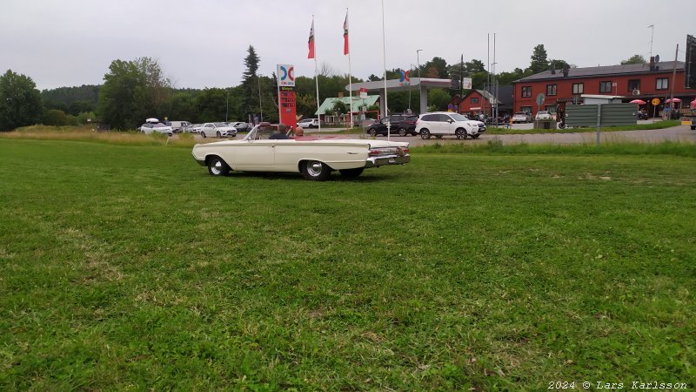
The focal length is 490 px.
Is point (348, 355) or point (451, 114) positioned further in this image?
point (451, 114)

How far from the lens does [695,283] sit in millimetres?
3625

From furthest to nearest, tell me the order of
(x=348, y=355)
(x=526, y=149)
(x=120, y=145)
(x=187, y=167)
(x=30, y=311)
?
1. (x=120, y=145)
2. (x=526, y=149)
3. (x=187, y=167)
4. (x=30, y=311)
5. (x=348, y=355)

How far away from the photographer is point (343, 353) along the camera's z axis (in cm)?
284

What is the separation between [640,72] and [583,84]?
6.74 m

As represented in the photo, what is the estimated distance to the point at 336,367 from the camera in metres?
2.71

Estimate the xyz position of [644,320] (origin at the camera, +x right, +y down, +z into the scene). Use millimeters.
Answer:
(1889, 791, 3098)

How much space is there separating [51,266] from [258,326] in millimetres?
2317

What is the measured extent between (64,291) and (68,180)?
25.9 ft

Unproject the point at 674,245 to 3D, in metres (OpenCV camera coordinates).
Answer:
(3.01, 0.45, 4.47)

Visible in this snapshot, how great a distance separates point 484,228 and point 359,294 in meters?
2.28

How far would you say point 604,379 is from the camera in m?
2.54

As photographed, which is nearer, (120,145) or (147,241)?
(147,241)

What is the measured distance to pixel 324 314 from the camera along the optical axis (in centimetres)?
335

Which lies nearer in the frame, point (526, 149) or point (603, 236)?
point (603, 236)

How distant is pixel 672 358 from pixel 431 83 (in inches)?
2187

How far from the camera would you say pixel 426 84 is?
2218 inches

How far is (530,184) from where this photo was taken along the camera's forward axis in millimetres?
9281

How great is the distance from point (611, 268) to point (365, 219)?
2.87 m

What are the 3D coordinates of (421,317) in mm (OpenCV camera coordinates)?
(491, 811, 3246)

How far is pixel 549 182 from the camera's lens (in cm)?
957

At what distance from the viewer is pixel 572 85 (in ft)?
218

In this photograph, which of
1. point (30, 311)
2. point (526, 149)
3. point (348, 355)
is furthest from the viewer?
point (526, 149)
